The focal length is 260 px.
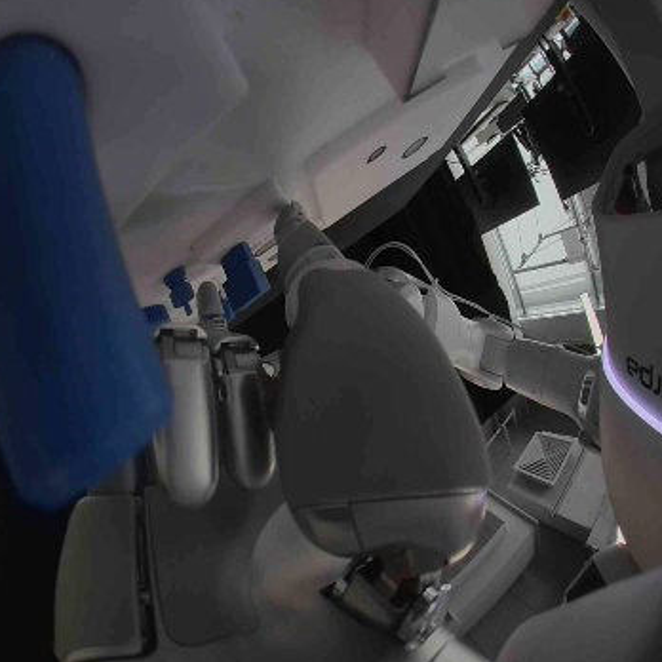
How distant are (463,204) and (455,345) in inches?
48.54

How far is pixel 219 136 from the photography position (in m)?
0.06

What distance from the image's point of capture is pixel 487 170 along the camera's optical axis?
122.1 centimetres

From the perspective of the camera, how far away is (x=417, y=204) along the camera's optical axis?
4.327 feet

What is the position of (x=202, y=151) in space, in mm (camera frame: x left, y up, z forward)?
(37, 43, 62)

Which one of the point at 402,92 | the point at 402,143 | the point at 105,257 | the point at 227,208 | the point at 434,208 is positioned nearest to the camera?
the point at 105,257

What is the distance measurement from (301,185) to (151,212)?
82 mm

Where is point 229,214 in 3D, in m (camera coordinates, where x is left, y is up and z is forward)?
(0.046, 0.044, 0.107)

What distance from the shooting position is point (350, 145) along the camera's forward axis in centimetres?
11.0

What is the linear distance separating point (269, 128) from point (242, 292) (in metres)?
0.07

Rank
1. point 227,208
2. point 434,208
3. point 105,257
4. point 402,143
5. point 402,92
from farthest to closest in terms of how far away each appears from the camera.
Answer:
point 434,208 > point 402,143 > point 227,208 > point 402,92 > point 105,257

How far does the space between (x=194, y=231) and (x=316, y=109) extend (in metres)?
0.07

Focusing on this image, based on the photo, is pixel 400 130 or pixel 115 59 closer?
pixel 115 59

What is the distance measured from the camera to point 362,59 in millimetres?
67

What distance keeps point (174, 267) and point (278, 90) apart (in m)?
0.10

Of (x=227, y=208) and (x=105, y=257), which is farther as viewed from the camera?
(x=227, y=208)

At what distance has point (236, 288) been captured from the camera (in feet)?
0.42

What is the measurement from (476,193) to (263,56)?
1.66 metres

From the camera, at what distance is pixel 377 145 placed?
124mm

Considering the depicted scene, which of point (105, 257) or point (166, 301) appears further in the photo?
point (166, 301)

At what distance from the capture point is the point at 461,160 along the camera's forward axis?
4.296 ft

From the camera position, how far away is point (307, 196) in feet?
0.47

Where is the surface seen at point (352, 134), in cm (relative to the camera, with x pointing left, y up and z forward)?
(-1.3, 7.4, 10.8)
